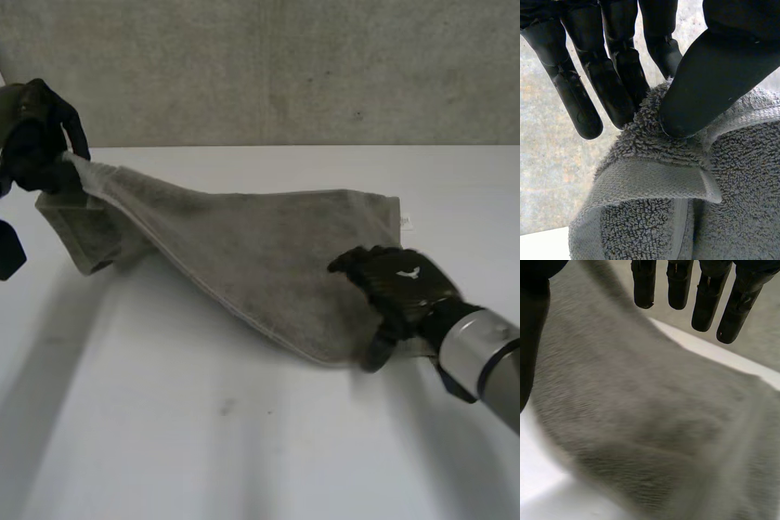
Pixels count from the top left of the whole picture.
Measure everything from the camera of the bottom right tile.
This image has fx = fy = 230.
Input: How far back is the spot at (666, 287) relative to the spot at (694, 350), as seen by the camera? Answer in a sentence.
Output: The depth gap between the spot at (694, 350) and the farther spot at (666, 287) is 0.153 m.
Input: Say the depth of the spot at (670, 314). Answer in a sentence.
Output: The spot at (670, 314) appears at a camera distance of 0.773 m.
Input: The spot at (767, 365) vs the spot at (666, 315): is the first one farther from the camera?
Output: No.
Input: Need to know if the spot at (756, 369) is further from the camera than the spot at (727, 350).
Output: No.
Input: how far is it the spot at (694, 350) to the spot at (666, 287)
Answer in a sentence.
Output: The direct distance between the spot at (694, 350) and the spot at (666, 287) works out to 0.288 m.
Input: How far from the spot at (666, 315) is the spot at (727, 350)? Answer in a sentence.
Output: The direct distance between the spot at (727, 350) and the spot at (666, 315) works out to 0.238 m.
Input: distance between the spot at (756, 369) and the spot at (670, 314)? Answer in a sentence.
Output: The direct distance between the spot at (756, 369) and the spot at (670, 314) works out to 0.334 m.
